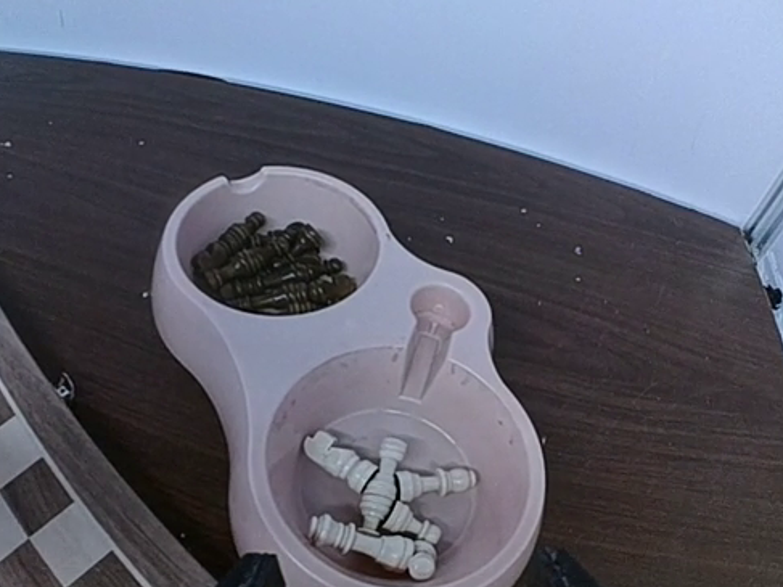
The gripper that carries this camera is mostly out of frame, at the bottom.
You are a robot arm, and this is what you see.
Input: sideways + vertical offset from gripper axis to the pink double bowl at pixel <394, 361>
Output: 0.3 cm left and 5.9 cm down
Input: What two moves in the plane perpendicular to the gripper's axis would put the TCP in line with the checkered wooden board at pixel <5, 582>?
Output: 17.6 cm left and 10.3 cm down
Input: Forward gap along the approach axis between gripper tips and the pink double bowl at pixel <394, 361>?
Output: 17.8 cm
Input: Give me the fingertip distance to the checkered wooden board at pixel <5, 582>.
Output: 20.9 cm
